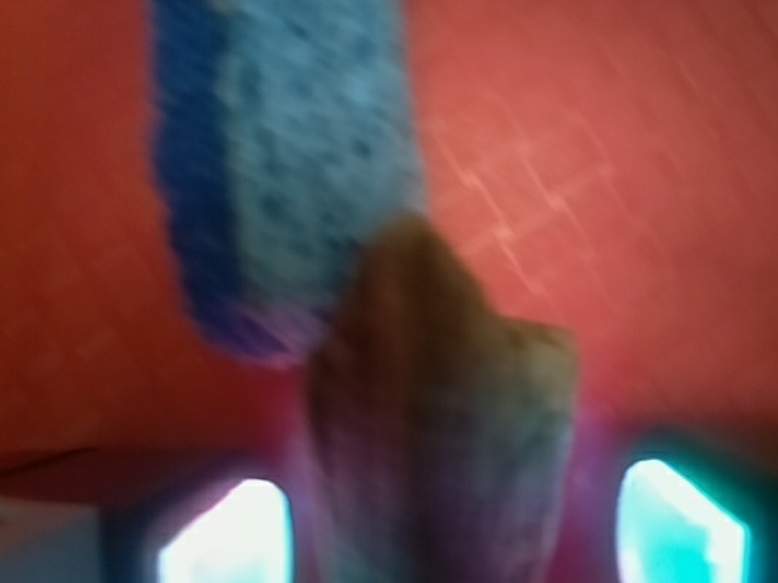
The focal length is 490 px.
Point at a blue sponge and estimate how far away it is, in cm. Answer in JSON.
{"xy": [287, 158], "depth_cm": 6.7}
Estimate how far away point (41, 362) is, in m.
0.069
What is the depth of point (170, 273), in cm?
7.1
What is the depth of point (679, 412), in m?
0.074
